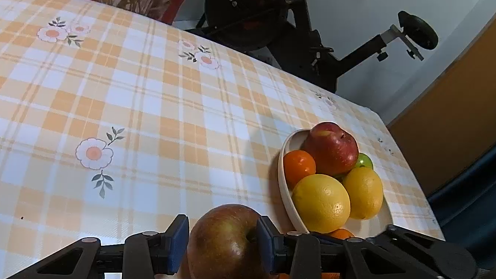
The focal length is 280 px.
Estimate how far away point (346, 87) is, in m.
1.380
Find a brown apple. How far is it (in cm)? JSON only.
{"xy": [225, 267], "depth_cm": 13.7}
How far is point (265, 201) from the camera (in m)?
0.264
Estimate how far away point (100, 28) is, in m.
0.304
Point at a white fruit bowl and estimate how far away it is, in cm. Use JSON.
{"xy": [365, 228], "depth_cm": 31.2}
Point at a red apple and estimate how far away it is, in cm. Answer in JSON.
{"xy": [332, 147], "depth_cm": 28.8}
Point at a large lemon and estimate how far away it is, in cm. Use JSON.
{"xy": [320, 198], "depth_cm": 23.0}
